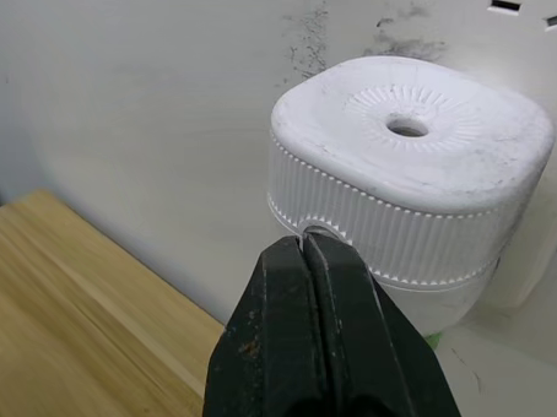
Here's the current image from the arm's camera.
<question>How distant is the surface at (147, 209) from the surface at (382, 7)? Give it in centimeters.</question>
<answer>29.8cm</answer>
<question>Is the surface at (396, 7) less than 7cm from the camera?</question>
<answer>no</answer>
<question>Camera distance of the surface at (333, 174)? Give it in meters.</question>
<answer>0.095m</answer>
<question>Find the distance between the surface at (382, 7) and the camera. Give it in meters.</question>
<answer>0.145m</answer>
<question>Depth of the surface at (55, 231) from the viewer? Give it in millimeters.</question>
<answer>478mm</answer>
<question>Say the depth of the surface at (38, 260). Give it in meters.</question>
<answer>0.442m</answer>
